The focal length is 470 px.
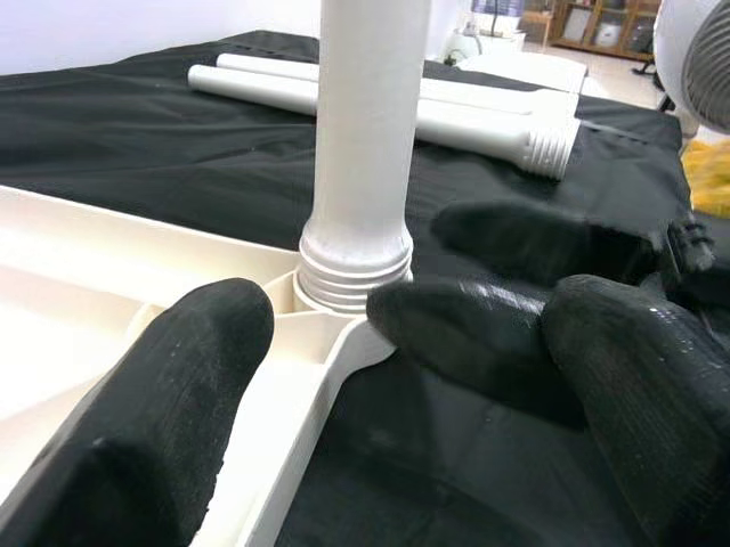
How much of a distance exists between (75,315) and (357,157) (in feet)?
0.514

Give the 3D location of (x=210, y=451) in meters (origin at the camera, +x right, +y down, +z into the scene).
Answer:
(-0.024, 0.027, 0.069)

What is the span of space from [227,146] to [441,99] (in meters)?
0.227

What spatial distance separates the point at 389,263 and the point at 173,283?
0.118 meters

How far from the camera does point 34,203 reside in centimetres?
25.7

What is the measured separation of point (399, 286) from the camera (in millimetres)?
137

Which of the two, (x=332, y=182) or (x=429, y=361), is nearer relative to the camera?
(x=429, y=361)

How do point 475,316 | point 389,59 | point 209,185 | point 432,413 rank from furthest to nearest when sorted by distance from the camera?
point 209,185, point 432,413, point 389,59, point 475,316

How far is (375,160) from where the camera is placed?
173 mm

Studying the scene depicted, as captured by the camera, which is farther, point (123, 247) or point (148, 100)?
point (148, 100)

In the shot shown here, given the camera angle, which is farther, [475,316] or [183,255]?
[183,255]

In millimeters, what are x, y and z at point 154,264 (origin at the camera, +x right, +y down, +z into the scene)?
(-115, -4, 246)

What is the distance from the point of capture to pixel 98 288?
0.208m

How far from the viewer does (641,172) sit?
47.4cm

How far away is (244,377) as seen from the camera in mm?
85

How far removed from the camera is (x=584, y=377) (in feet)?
0.267

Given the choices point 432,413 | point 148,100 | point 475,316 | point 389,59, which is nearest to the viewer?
point 475,316

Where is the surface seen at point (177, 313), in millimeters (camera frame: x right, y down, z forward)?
(-31, 7, 75)

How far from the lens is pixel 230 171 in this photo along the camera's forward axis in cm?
37.4

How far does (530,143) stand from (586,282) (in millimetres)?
386

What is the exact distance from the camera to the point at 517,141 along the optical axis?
0.442 meters

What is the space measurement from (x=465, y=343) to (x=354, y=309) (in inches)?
3.16
